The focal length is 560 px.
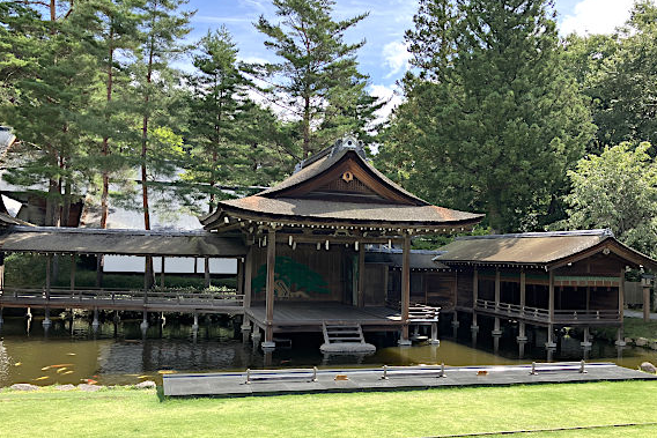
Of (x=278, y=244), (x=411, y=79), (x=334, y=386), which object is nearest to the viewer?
(x=334, y=386)

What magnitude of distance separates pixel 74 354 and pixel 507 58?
1116 inches

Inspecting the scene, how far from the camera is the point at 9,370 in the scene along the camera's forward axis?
1682cm

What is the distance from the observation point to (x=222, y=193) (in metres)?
33.5

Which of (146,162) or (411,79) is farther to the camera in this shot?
(411,79)

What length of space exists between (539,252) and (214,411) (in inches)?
703

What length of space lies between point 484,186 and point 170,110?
1895cm

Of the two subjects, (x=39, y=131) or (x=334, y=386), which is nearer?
(x=334, y=386)

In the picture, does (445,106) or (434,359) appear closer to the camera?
(434,359)

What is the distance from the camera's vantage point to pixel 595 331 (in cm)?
2685

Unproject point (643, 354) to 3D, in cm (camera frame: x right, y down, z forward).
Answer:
(1242, 533, 2209)

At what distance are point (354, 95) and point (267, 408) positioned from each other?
28.9 metres

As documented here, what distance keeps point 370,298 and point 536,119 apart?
624 inches

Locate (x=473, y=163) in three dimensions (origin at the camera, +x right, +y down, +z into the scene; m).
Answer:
(8.60, -3.29, 33.27)

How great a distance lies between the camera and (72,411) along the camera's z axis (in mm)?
10105

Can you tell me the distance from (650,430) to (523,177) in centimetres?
2454

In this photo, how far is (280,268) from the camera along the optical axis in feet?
87.9

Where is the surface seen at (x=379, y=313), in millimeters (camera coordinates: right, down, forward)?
(2156, 3966, 23610)

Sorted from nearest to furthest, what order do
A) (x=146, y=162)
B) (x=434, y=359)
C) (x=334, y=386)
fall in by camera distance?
(x=334, y=386), (x=434, y=359), (x=146, y=162)

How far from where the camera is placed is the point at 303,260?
27.2 metres

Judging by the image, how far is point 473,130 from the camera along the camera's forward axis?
33444 millimetres

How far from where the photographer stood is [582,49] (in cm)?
4670

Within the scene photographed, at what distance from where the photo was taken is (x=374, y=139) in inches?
1582
